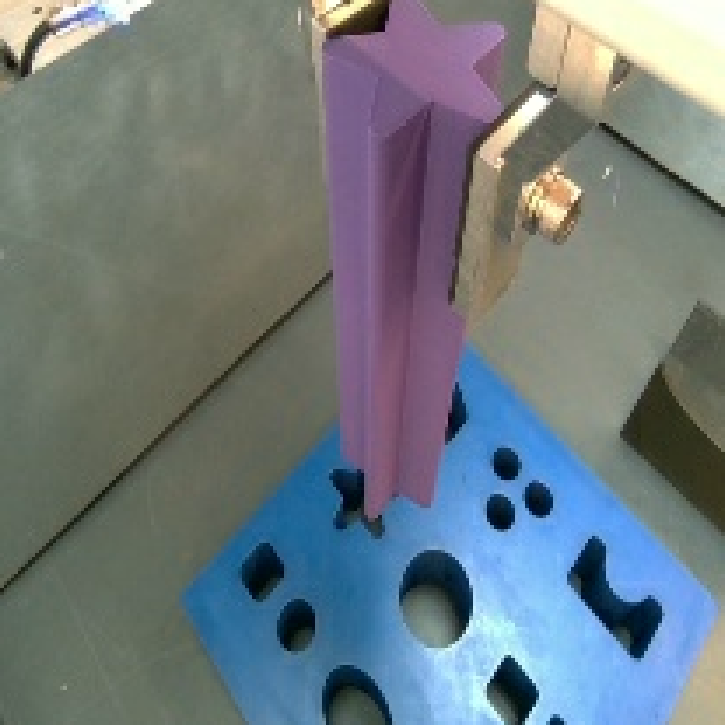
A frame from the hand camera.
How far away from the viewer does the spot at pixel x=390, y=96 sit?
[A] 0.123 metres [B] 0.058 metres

A

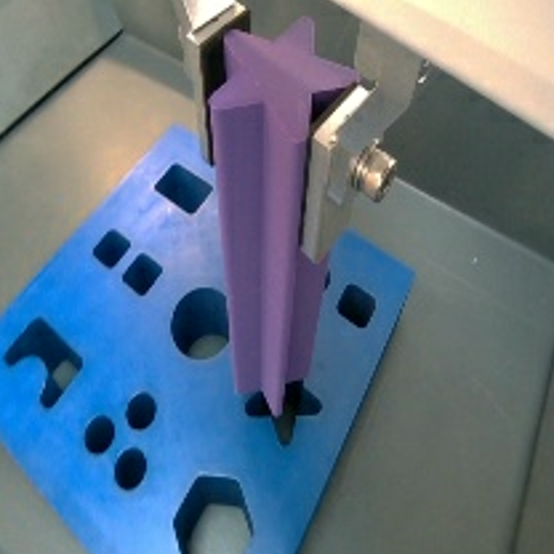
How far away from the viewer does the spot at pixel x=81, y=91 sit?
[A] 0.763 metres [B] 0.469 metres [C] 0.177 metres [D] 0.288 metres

B

